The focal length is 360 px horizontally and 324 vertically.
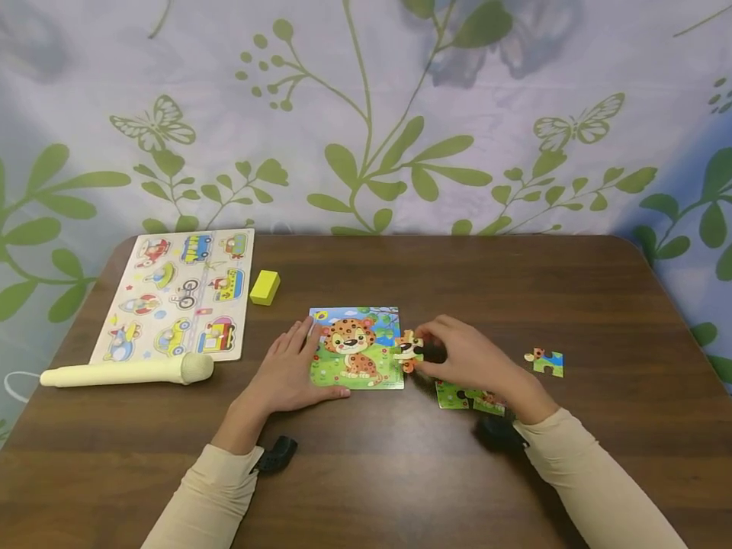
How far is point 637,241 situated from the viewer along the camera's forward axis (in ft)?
2.405

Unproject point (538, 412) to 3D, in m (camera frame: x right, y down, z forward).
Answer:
(0.193, 0.171, 0.400)

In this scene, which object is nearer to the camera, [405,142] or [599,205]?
[405,142]

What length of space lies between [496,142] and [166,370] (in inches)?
23.54

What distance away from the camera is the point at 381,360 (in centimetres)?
54.5

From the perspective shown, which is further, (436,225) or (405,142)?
(436,225)

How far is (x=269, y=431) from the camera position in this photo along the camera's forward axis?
18.67 inches

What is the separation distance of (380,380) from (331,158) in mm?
383

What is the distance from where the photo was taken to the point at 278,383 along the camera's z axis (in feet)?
1.515

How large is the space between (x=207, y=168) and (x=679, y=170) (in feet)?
2.547

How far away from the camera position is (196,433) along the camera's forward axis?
19.49 inches

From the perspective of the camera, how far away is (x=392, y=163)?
0.563 m

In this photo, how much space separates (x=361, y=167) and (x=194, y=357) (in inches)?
15.70

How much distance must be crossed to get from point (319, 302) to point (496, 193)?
37.5cm

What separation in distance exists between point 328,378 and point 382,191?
0.352 meters

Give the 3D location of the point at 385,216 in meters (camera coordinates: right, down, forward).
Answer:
(0.035, -0.120, 0.663)

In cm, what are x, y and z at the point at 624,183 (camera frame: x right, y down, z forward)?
(43.8, -17.1, 61.0)

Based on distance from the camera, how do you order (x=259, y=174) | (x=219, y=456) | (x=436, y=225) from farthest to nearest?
(x=436, y=225) → (x=259, y=174) → (x=219, y=456)

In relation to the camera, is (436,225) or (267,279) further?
(436,225)

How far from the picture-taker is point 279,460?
0.435m

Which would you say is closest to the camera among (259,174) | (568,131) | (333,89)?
(333,89)

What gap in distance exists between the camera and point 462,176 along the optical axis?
0.596 m

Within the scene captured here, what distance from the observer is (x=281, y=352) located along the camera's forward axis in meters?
0.530
